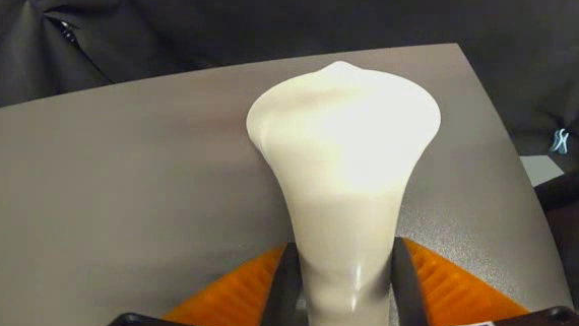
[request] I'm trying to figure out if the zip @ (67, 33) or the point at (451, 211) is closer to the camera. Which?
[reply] The point at (451, 211) is closer.
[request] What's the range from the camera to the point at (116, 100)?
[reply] Maybe 22.7 centimetres.
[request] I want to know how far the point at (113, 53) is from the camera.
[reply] Roughly 69.8 centimetres.
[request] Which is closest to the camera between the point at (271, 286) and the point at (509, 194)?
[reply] Closer: the point at (271, 286)
